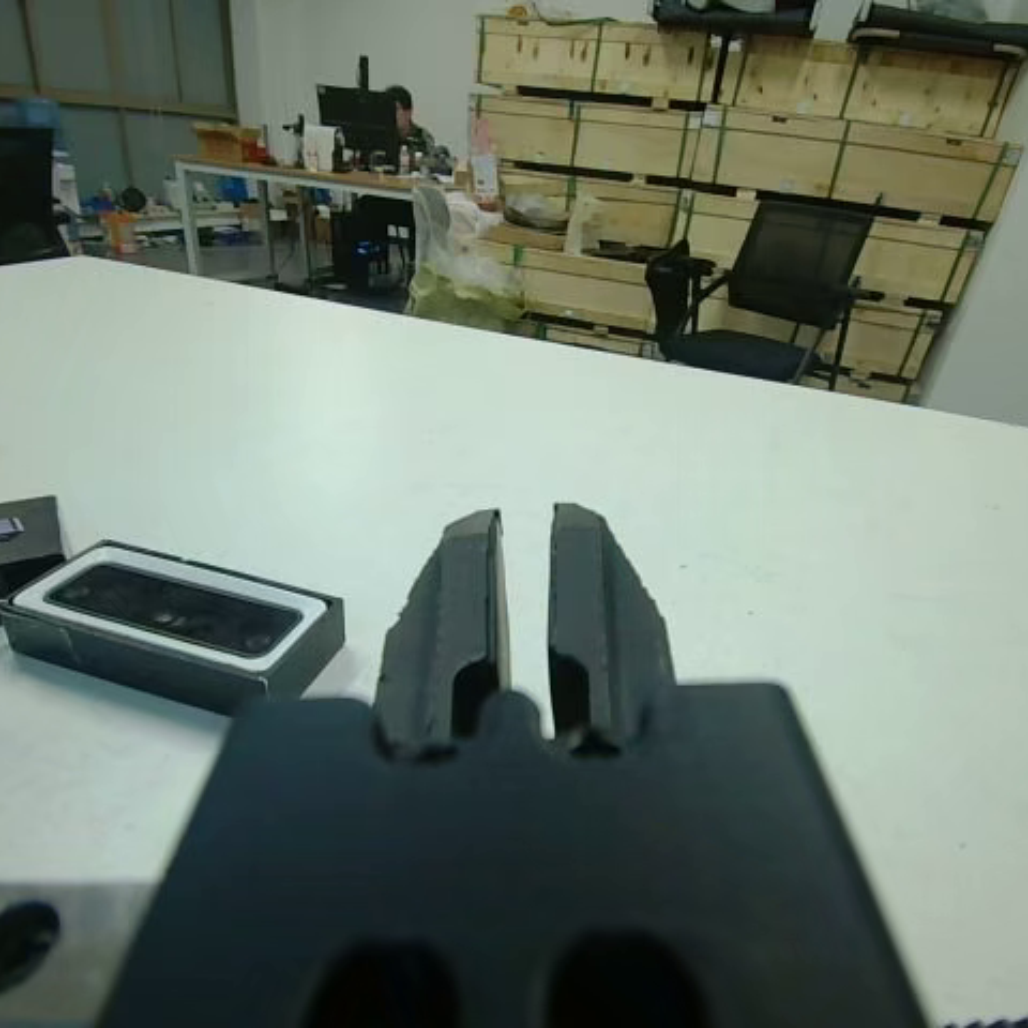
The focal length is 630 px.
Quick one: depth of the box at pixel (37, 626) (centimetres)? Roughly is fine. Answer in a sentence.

Looking through the camera, the box at pixel (37, 626) is about 21 cm away.

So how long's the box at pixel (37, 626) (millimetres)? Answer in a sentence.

Lengthwise, the box at pixel (37, 626) comes in at around 108 mm.

